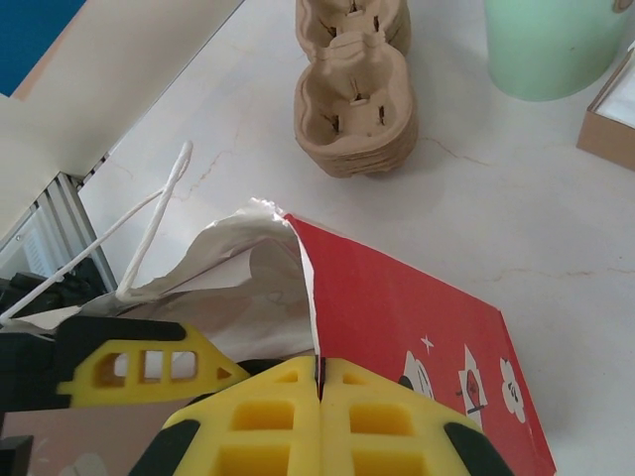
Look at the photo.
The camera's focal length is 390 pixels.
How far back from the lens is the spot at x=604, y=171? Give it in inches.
Roughly 12.6 in.
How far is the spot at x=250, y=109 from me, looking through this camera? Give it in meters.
Roughly 0.525 m.
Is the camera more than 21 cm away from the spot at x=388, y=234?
Yes.
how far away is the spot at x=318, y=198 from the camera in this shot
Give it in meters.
Roughly 0.436 m.
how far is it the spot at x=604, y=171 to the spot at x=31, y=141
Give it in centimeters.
Roughly 77.7 cm.
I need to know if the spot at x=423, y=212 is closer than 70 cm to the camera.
Yes.
